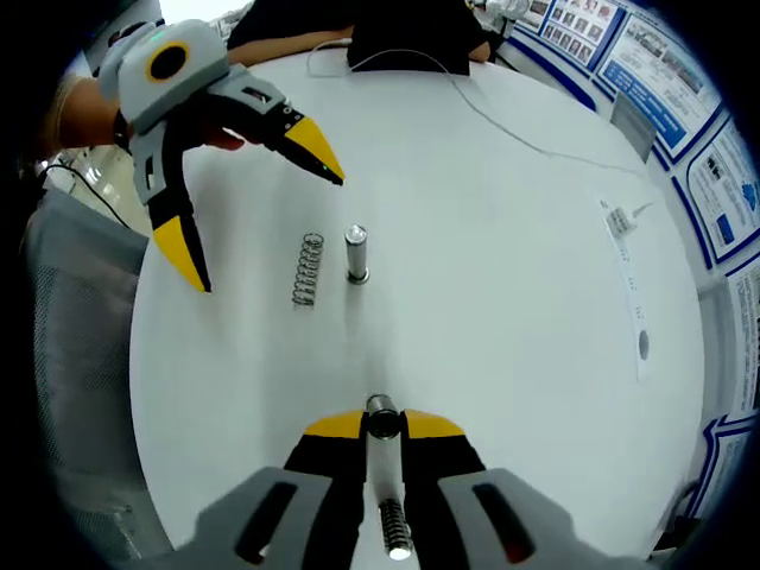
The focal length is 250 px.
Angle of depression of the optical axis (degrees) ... 70
